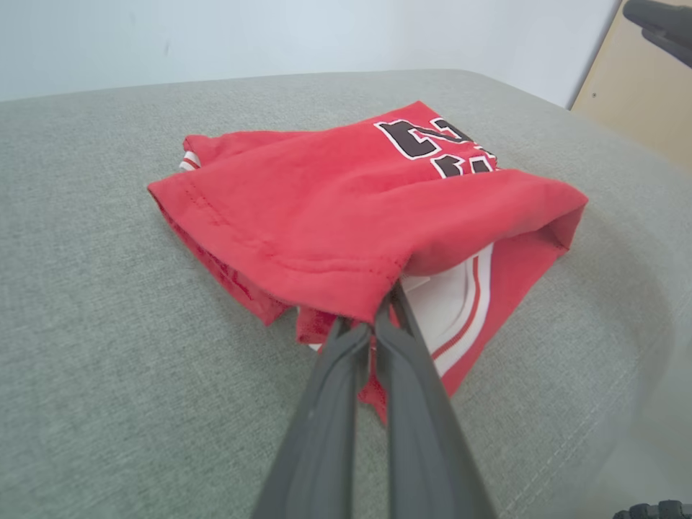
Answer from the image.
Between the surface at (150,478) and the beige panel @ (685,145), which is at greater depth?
The beige panel @ (685,145)
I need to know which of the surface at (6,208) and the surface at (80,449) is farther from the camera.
The surface at (6,208)
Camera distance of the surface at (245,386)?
14.2 cm
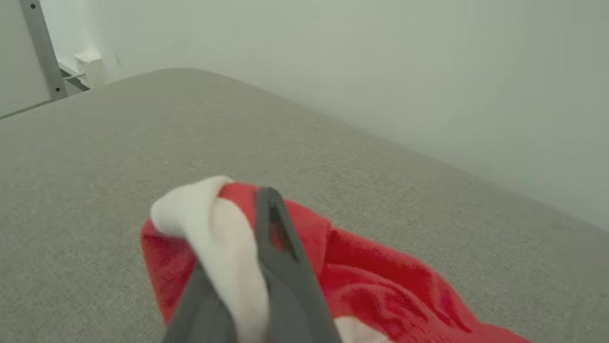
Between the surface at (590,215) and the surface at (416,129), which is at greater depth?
The surface at (416,129)
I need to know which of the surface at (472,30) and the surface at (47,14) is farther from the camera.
The surface at (47,14)
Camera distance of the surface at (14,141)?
37.8 cm
